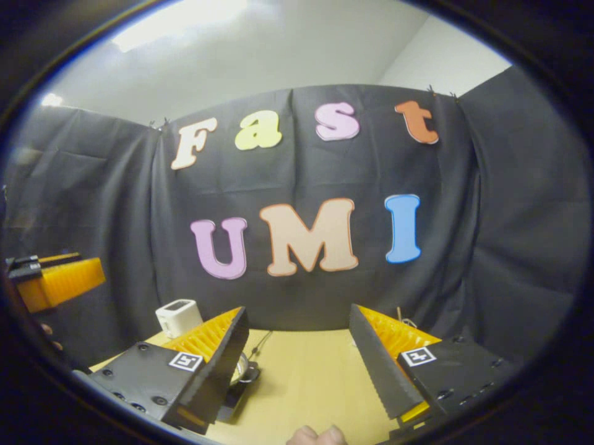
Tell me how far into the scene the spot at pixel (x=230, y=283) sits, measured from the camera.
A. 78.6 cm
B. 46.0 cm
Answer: A
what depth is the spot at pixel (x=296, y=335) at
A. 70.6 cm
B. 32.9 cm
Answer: A
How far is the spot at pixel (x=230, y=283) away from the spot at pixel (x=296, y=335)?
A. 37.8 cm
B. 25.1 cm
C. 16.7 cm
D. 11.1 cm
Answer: A
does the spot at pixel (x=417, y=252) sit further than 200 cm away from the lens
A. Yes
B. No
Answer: B
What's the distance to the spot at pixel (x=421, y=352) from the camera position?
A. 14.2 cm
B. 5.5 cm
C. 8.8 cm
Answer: B
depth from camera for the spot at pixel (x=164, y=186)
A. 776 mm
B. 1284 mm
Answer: A
